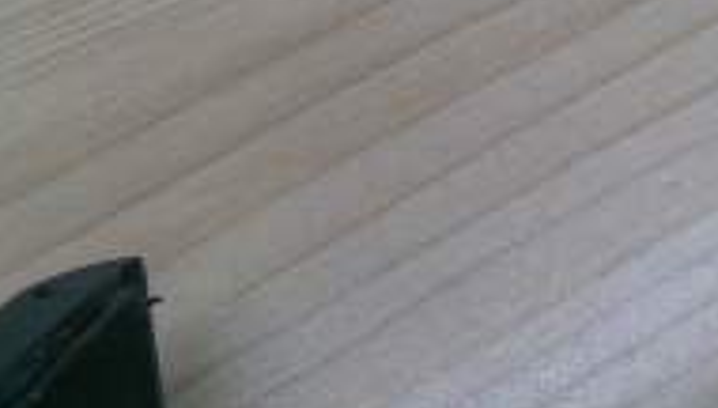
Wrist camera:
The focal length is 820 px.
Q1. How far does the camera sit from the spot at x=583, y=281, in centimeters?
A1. That's 10.2 centimeters.

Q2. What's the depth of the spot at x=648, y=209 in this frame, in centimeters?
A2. Its depth is about 10.6 centimeters.

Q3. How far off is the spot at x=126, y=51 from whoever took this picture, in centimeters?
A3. Looks like 12.9 centimeters.

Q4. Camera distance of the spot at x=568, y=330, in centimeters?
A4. About 9.9 centimeters.

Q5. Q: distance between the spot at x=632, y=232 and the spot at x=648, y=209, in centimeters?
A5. Roughly 0.4 centimeters.

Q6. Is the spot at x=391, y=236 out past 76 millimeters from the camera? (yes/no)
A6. Yes

